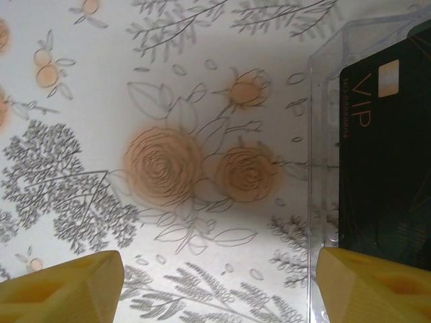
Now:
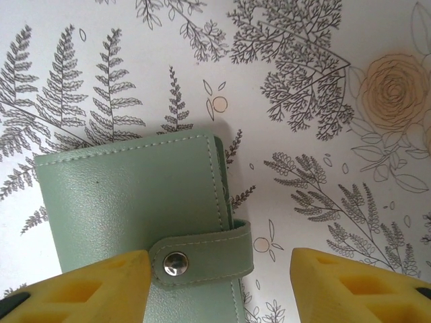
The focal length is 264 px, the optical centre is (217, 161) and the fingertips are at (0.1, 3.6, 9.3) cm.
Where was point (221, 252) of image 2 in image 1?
out of view
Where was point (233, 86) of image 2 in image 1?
[37, 246]
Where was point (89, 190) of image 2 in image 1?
out of view
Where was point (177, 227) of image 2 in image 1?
out of view
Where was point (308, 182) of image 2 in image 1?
[137, 288]
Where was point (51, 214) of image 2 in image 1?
out of view
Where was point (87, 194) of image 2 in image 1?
out of view
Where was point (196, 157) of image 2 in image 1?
out of view
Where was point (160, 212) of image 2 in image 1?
out of view
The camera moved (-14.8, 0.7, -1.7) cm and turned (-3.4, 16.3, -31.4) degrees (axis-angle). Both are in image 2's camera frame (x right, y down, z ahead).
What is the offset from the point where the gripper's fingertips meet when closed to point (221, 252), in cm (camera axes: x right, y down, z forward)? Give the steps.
Match in image 1: out of view, so can't triangulate
Estimated depth: about 10.8 cm
Right of the camera = (x - centre x) * depth / focal length = (221 - 217) * 10.8 / 264 = 0.2 cm
Down from the camera = (y - centre y) * depth / focal length = (252 - 161) * 10.8 / 264 = 3.7 cm
From the fingertips = (right, down, depth) - fingertips = (0.2, 3.7, 10.8) - (0.1, 3.6, 9.3) = (0.1, 0.1, 1.5) cm
If I closed now, would that point be between the fingertips? maybe
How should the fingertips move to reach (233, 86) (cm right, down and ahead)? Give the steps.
Match in image 1: (37, 246)
Lens distortion: small
Corrected for the turn = (37, 246) rotated by (3.4, -16.3, 31.4) degrees = (-122, 91)
Shift in x = -122 - 233 = -355 px
Pixels from centre = -122 - 217 = -339 px
Depth = (focal length * move right - pixels from centre * move ahead) / shift = (264 * (-14.8) - (-339) * (-1.7)) / (-355) = (-3907.2 - 576.3) / (-355) = -4483.5 / (-355) = 12.6 cm
Right of the camera = (x - centre x) * depth / focal length = (233 - 217) * 12.6 / 264 = 0.8 cm
Down from the camera = (y - centre y) * depth / focal length = (86 - 161) * 12.6 / 264 = -3.6 cm
From the fingertips = (right, down, depth) - fingertips = (0.8, -3.6, 12.6) - (0.1, 3.6, 9.3) = (0.7, -7.2, 3.3) cm
If I closed now, would that point be between the fingertips? no
